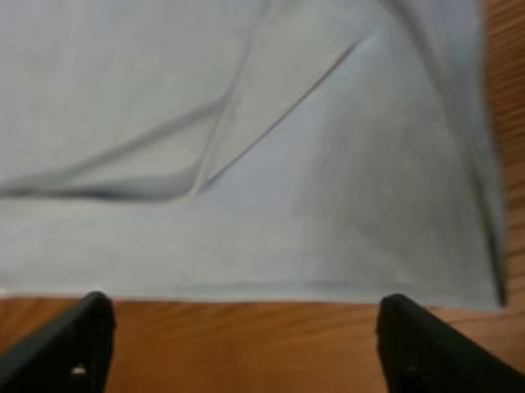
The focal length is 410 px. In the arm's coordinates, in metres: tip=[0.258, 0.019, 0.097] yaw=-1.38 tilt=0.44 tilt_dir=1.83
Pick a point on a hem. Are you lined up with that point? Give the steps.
Hem: at (222, 287)
Going straight down, the gripper lands at: (347, 149)
Offset right in the image ≈ -0.066 m
Offset up in the image ≈ -0.108 m
Image right, in the arm's axes = (cos(yaw), sin(yaw)) = (cos(-1.38), sin(-1.38)) = (0.190, -0.982)
Image up, in the arm's axes = (-sin(yaw), cos(yaw)) = (0.982, 0.190)
Move = offset right × image right + offset up × image up = -0.066 × (0.190, -0.982) + (-0.108) × (0.982, 0.190) = (-0.119, 0.044) m
Target = tip + move = (0.258, 0.019) + (-0.119, 0.044) = (0.139, 0.063) m
Length of the move = √((-0.119)² + 0.044²) = 0.127 m
Lined up (within 0.02 m)? 0.127 ≥ 0.02, so no
